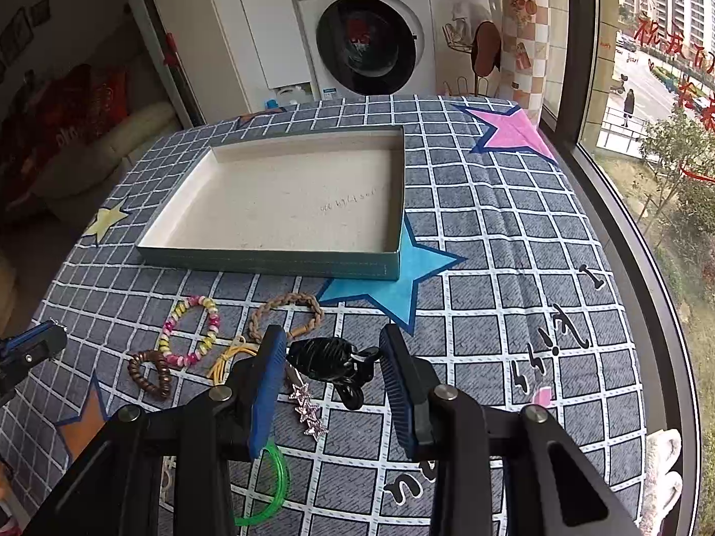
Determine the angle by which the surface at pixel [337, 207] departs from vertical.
90°
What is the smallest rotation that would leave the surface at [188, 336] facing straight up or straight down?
0°
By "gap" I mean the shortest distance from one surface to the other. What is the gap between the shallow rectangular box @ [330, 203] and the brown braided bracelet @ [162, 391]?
9.7 cm
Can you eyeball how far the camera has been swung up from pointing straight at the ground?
38°
